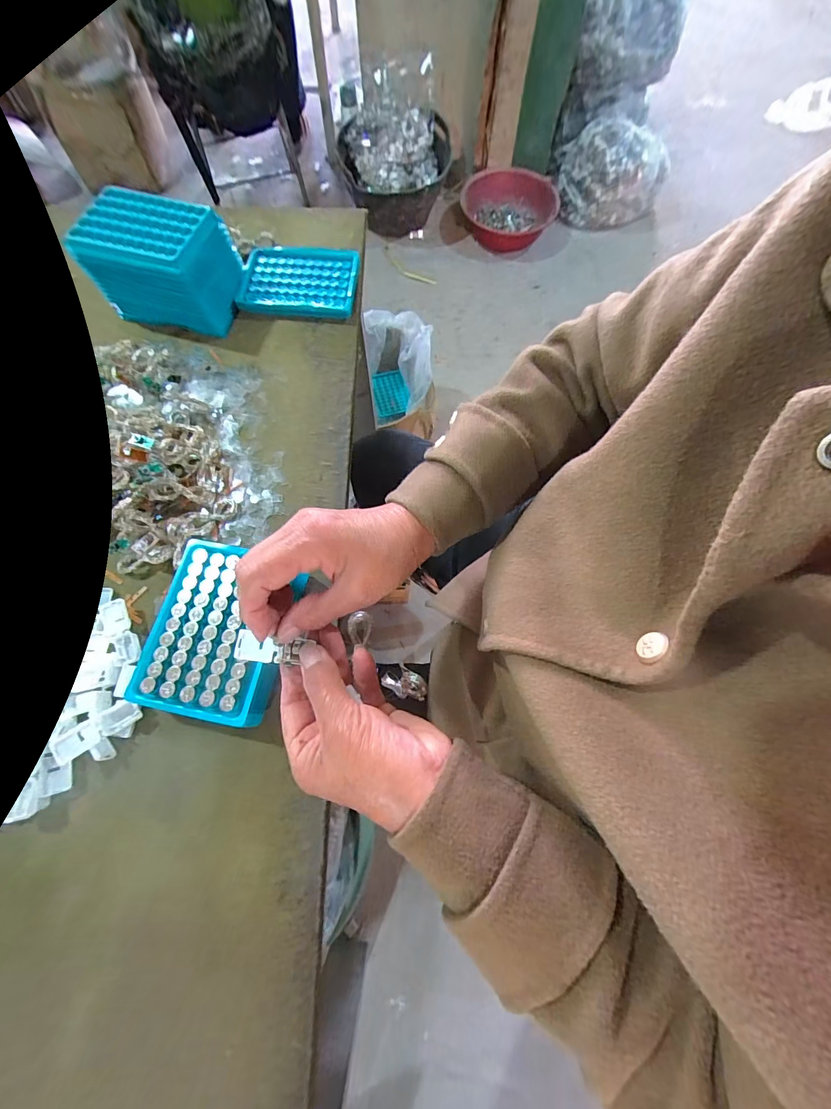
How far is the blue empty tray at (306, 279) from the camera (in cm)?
46.9
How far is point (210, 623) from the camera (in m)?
0.30
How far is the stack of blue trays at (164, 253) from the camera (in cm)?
42.9
